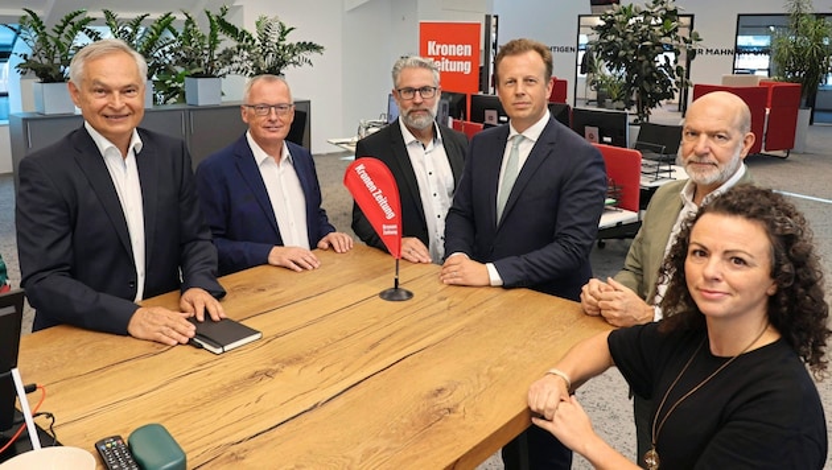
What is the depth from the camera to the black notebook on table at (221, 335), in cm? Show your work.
Opposite edges: (194, 331), (262, 336)
Actual span across the view ≈ 17.6 cm
Span in the image = √((262 - 194)² + (336 - 331)²) = 68 px
Focal length ≈ 720 px
Depth = focal length × actual span / span in the image = 720 × 17.6 / 68 = 186.4 cm
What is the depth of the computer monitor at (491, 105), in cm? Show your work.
Opposite edges: (469, 116), (506, 116)
Actual span across the view ≈ 32.9 cm
Span in the image = 506 - 469 = 37 px
Depth = focal length × actual span / span in the image = 720 × 32.9 / 37 = 640.2 cm
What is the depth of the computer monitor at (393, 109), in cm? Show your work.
Opposite edges: (391, 92), (390, 123)
Actual span across the view ≈ 29.0 cm
Span in the image = √((391 - 390)² + (123 - 92)²) = 31 px
Depth = focal length × actual span / span in the image = 720 × 29.0 / 31 = 673.5 cm
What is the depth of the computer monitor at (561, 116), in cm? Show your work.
Opposite edges: (566, 104), (567, 127)
Actual span across the view ≈ 17.6 cm
Span in the image = √((567 - 566)² + (127 - 104)²) = 23 px
Depth = focal length × actual span / span in the image = 720 × 17.6 / 23 = 551.0 cm
